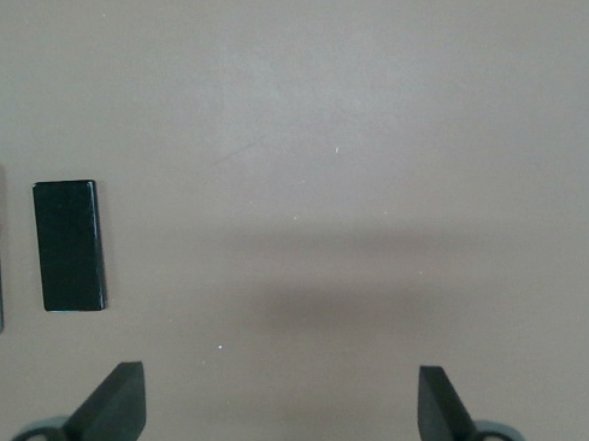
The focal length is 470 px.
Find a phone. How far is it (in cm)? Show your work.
Pixel: (64, 204)
Endpoints: (64, 181), (75, 309)
Size in the image = √((75 - 64)² + (309 - 181)²) = 128 px
Real size ≈ 15.4 cm
Depth = focal length × real size / size in the image = 470 × 15.4 / 128 = 56.5 cm
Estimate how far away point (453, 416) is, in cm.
11.7
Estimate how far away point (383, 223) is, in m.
0.551
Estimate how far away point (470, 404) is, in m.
0.573
